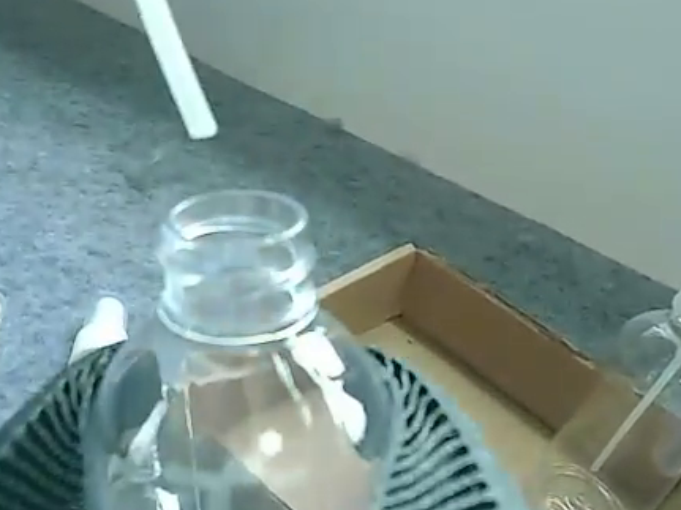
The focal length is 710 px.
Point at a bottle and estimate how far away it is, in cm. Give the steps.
Location: (237, 422)
Opposite edges: (97, 393), (389, 393)
Span in pixels = 389 - 97 = 292 px
Actual span ~ 4.2 cm
Distance = focal length * actual span / span in pixels = 710 * 4.2 / 292 = 10.2 cm
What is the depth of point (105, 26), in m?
0.594
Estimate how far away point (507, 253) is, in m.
0.433
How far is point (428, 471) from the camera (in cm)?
9.0
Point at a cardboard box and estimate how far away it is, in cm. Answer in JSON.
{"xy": [512, 375], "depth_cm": 32.0}
